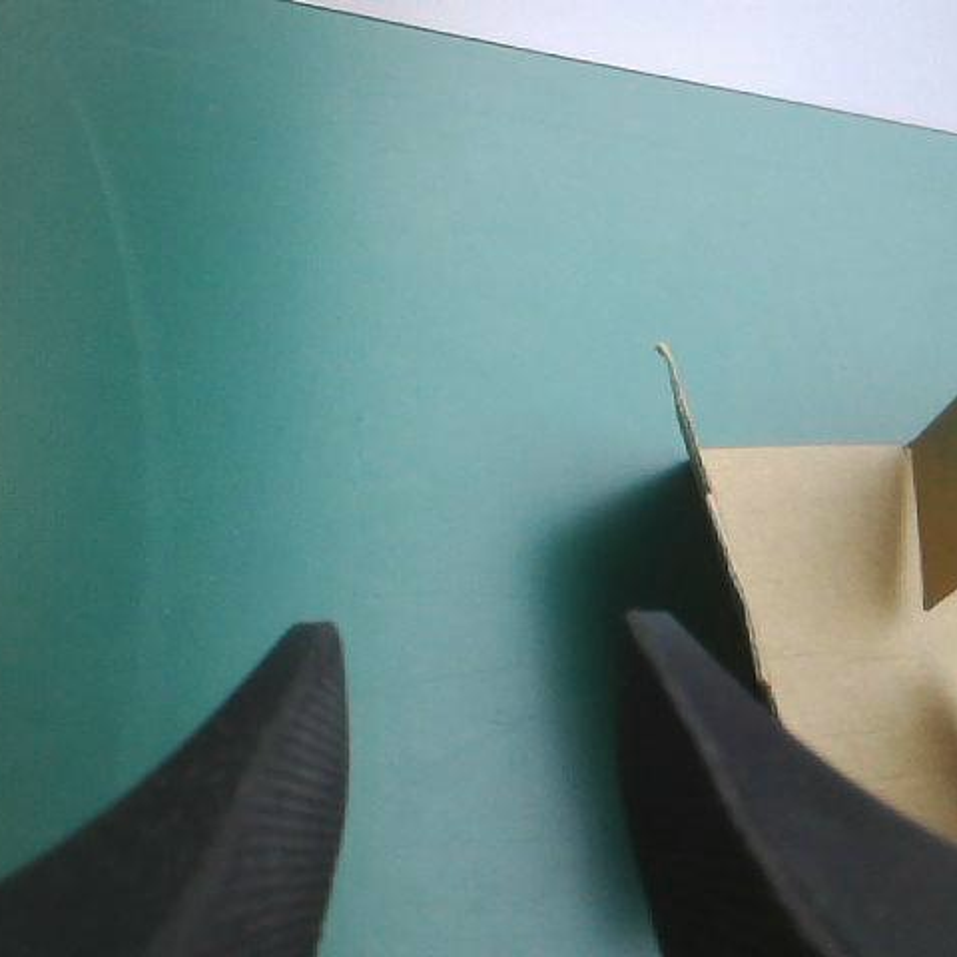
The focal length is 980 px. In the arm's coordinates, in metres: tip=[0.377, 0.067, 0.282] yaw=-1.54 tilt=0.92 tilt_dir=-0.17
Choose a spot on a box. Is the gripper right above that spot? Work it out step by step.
Box: at (926, 583)
Going straight down, the gripper lands at: (316, 875)
Gap right in the picture ≈ 0.217 m
Gap up in the picture ≈ 0.099 m
Picture right, in the arm's axes = (cos(yaw), sin(yaw)) = (cos(-1.54), sin(-1.54)) = (0.031, -1.000)
Picture up, in the arm's axes = (-sin(yaw), cos(yaw)) = (1.000, 0.031)
Move = gap right × picture right + gap up × picture up = 0.217 × (0.031, -1.000) + 0.099 × (1.000, 0.031) = (0.106, -0.214) m
New position = tip + move = (0.377, 0.067) + (0.106, -0.214) = (0.483, -0.147) m
Distance to move = √(0.106² + (-0.214)²) = 0.239 m
Lined up (within 0.02 m)? 0.239 ≥ 0.02, so no
